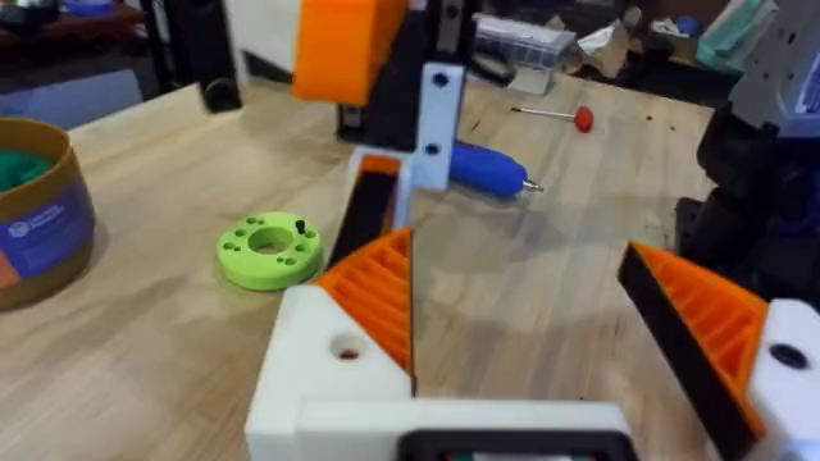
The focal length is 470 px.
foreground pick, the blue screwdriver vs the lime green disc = the lime green disc
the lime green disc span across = 3.4 inches
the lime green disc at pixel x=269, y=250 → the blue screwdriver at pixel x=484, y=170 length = 9.6 inches
